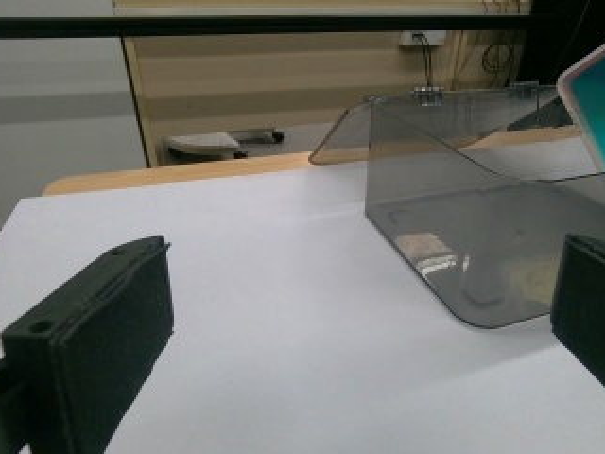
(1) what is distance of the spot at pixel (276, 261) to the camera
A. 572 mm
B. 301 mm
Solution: B
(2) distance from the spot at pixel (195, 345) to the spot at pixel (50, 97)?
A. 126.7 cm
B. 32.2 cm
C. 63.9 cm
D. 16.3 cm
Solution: A
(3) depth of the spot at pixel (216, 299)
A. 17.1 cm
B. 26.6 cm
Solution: B
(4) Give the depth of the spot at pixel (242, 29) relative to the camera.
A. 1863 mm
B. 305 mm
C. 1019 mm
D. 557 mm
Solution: C
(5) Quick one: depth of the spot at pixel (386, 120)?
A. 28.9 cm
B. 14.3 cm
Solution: A
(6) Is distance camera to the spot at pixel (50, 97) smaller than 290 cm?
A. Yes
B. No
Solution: A
